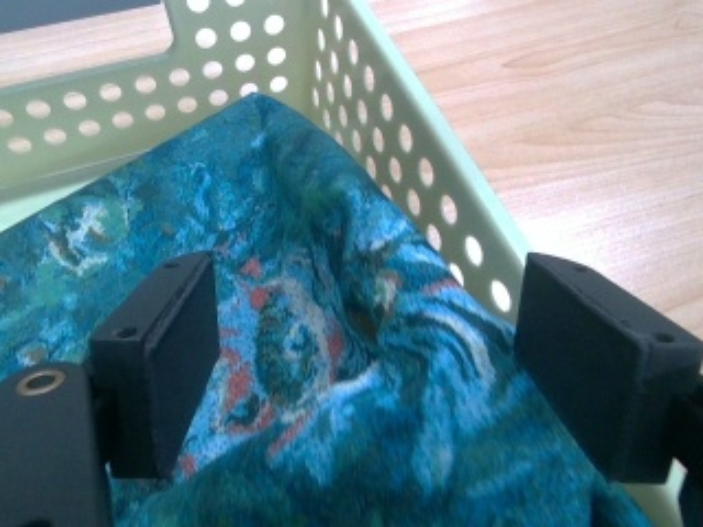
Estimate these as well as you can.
Operator: Work out how much farther the surface at (556,196) lies from the camera than the surface at (225,187) does.
Robot: 58 mm
Operator: What's the distance from my viewpoint to the surface at (29,284)?
Robot: 153 mm
Operator: Is the surface at (603,308) further away from the camera than the surface at (528,178)? True or false?
Robot: False
Operator: Distance between the surface at (29,284) and the surface at (225,187) please
Robot: 75 mm
